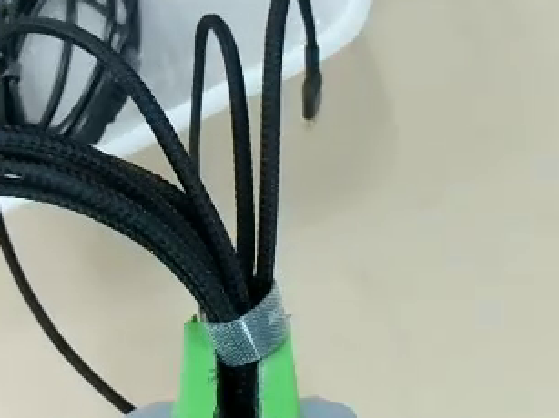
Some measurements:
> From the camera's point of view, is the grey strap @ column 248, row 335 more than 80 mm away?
Yes
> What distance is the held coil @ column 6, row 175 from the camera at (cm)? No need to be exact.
13 cm, roughly.
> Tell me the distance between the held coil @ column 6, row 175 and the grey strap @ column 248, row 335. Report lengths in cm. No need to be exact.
6 cm
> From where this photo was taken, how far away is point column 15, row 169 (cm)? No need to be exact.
Around 13 cm.
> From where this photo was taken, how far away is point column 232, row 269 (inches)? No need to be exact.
Looks like 5 in.
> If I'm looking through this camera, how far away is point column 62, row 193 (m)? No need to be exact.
Roughly 0.13 m.
